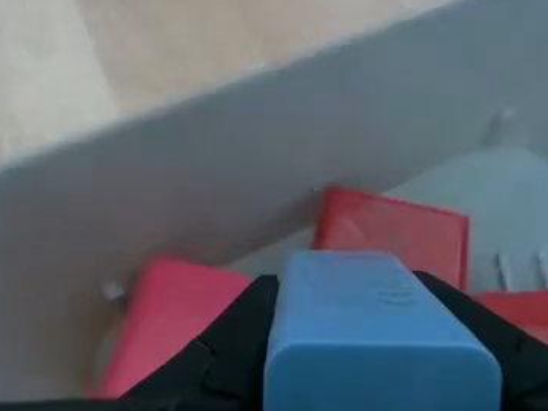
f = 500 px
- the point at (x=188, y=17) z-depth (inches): 8.9
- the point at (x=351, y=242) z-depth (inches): 5.7
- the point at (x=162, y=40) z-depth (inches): 8.6
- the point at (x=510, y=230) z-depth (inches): 6.7
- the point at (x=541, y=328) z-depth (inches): 4.8
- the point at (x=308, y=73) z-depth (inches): 4.6
